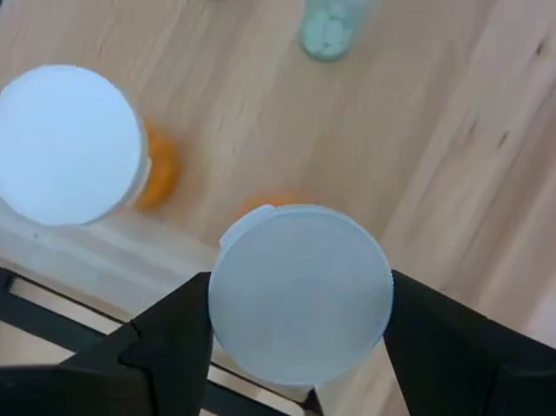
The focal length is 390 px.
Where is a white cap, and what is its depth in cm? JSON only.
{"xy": [63, 138], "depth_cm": 10.7}
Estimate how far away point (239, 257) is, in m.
0.090
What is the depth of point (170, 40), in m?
0.168
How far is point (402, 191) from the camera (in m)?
0.321
